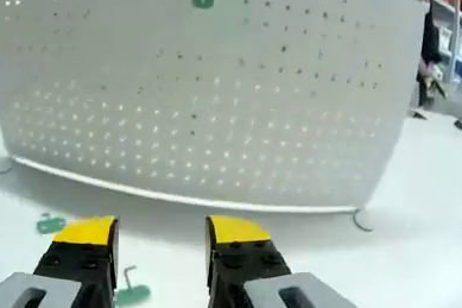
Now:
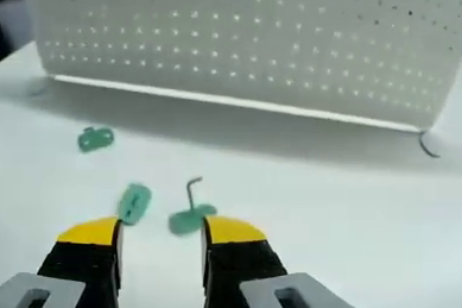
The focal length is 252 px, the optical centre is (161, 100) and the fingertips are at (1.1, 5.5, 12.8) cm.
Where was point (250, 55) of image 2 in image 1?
[193, 152]
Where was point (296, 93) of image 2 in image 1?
[237, 184]
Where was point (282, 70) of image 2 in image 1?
[223, 164]
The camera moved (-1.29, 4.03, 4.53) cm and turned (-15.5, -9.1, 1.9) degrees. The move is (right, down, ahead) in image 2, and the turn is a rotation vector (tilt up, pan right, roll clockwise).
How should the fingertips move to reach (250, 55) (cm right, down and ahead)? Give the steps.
In image 1: (193, 152)
Lens distortion: too large to triangulate
Depth ≈ 29.9 cm
Right of the camera ≈ 11.1 cm
Down from the camera ≈ -5.6 cm
Offset = (right, down, depth) - fingertips = (11.1, -5.6, 29.9) - (1.1, 5.5, 12.8) = (10.0, -11.1, 17.1) cm
Between the fingers? no
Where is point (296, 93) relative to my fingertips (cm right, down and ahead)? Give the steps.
In image 1: (237, 184)
Lens distortion: too large to triangulate
Depth ≈ 30.4 cm
Right of the camera ≈ 18.1 cm
Down from the camera ≈ -0.9 cm
Offset = (right, down, depth) - fingertips = (18.1, -0.9, 30.4) - (1.1, 5.5, 12.8) = (17.0, -6.4, 17.6) cm
Between the fingers? no
